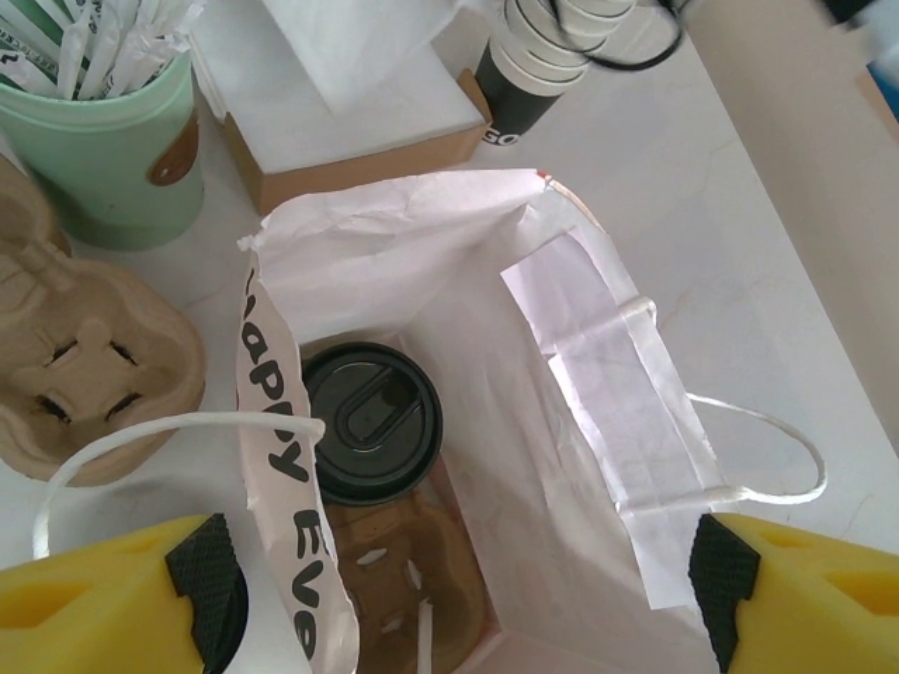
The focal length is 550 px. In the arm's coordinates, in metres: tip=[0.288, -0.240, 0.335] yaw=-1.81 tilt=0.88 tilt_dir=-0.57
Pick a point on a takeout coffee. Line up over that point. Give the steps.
Takeout coffee: pixel (368, 421)
Spot straight below the gripper: (290, 547)
Error right in the picture ≈ 0.025 m
Error up in the picture ≈ 0.062 m
Picture right, in the arm's axes = (cos(yaw), sin(yaw)) = (cos(-1.81), sin(-1.81)) = (-0.237, -0.972)
Picture up, in the arm's axes = (-sin(yaw), cos(yaw)) = (0.972, -0.237)
Move = error right × picture right + error up × picture up = 0.025 × (-0.237, -0.972) + 0.062 × (0.972, -0.237) = (0.054, -0.039) m
Goal = tip + move = (0.288, -0.240) + (0.054, -0.039) = (0.342, -0.279) m
Length of the move = √(0.054² + (-0.039)²) = 0.067 m
Already lined up (within 0.02 m)? 0.067 ≥ 0.02, so no
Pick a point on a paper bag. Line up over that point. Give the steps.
Paper bag: pixel (618, 421)
Spot straight below the gripper: (290, 547)
Error right in the picture ≈ 0.103 m
Error up in the picture ≈ 0.045 m
Picture right, in the arm's axes = (cos(yaw), sin(yaw)) = (cos(-1.81), sin(-1.81)) = (-0.237, -0.972)
Picture up, in the arm's axes = (-sin(yaw), cos(yaw)) = (0.972, -0.237)
Move = error right × picture right + error up × picture up = 0.103 × (-0.237, -0.972) + 0.045 × (0.972, -0.237) = (0.019, -0.111) m
Goal = tip + move = (0.288, -0.240) + (0.019, -0.111) = (0.307, -0.351) m
Length of the move = √(0.019² + (-0.111)²) = 0.113 m
Already lined up (within 0.02 m)? 0.113 ≥ 0.02, so no
